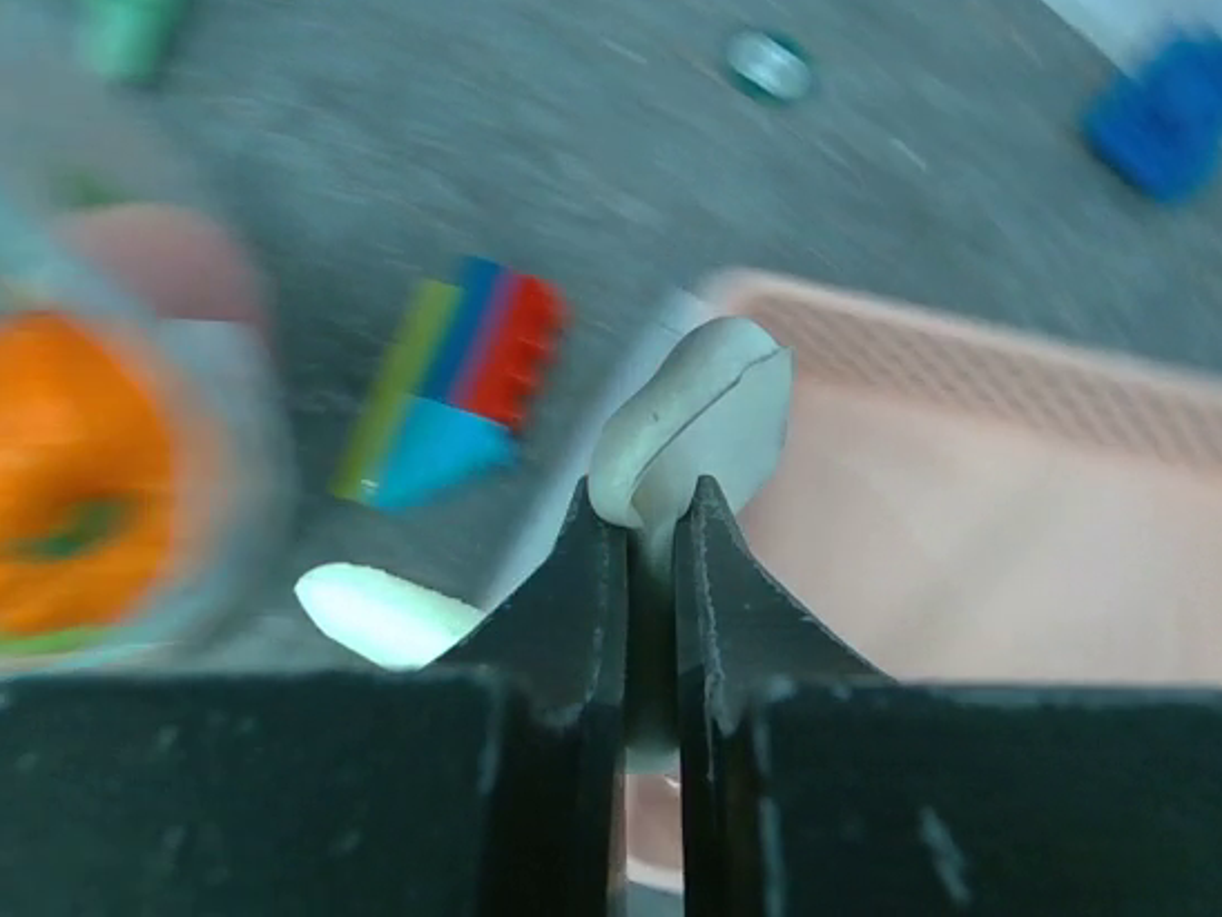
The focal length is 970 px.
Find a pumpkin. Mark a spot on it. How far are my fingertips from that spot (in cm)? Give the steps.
Where the fingertips would meet: at (658, 493), depth ≈ 15.0 cm
Pumpkin: at (14, 471), depth ≈ 21.0 cm
Ahead = object depth - fingertip depth = 21.0 - 15.0 = 6.0 cm
Right of the fingertips ≈ -14.2 cm
Down from the fingertips ≈ 0.2 cm
Distance = sqrt(ahead^2 + right^2 + down^2) = sqrt(6.0^2 + (-14.2)^2 + 0.2^2) = 15.4 cm
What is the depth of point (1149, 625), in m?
0.41
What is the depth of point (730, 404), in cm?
13.6
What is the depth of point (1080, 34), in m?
0.50
